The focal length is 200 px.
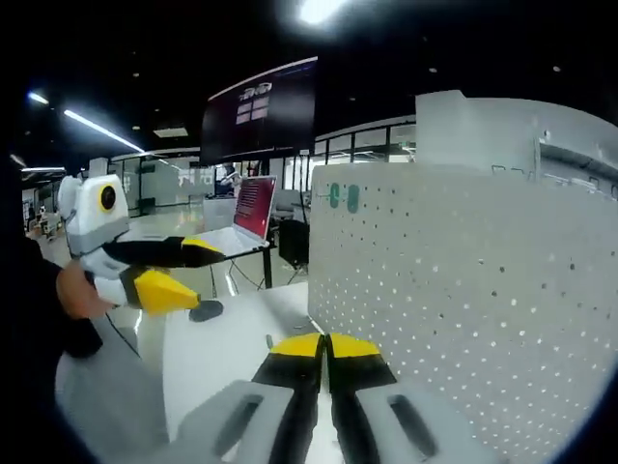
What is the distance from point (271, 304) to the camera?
0.55 metres

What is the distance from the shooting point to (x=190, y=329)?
0.39 meters

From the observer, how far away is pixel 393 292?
0.26 meters

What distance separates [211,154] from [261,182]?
272 millimetres

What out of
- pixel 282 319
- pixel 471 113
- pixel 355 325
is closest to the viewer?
pixel 355 325

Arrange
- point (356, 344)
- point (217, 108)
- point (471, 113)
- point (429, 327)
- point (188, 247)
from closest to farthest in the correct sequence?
point (356, 344), point (188, 247), point (429, 327), point (217, 108), point (471, 113)

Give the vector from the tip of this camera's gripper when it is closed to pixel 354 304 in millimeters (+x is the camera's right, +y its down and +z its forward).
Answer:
(49, 62, 208)

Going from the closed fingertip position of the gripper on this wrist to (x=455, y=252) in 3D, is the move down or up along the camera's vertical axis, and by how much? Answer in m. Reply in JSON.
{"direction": "up", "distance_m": 0.039}

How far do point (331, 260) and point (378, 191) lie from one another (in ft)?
0.55

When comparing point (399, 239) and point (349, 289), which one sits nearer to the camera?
point (399, 239)

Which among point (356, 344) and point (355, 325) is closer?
point (356, 344)

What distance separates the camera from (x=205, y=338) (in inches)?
14.69

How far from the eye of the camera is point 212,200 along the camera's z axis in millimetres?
3728

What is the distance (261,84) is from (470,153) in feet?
8.14

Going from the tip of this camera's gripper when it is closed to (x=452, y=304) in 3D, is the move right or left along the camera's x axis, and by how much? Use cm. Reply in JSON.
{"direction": "right", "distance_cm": 13.5}

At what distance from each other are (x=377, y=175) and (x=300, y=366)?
0.839 feet

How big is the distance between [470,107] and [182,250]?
10.005ft

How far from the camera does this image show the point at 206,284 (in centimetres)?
209.6

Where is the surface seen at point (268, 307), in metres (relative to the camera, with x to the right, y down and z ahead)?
(-0.143, 0.198, 0.535)

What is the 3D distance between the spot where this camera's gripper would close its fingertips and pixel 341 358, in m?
0.05

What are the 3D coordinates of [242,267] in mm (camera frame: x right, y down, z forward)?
(-1026, 400, 2555)

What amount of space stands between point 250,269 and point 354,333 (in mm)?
2393

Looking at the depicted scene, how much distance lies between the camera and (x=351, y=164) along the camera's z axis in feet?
1.02

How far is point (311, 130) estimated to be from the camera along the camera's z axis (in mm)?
527

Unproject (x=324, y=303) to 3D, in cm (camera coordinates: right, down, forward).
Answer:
(1.0, 14.1, 42.3)

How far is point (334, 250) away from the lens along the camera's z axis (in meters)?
0.37

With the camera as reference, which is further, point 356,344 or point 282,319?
point 282,319
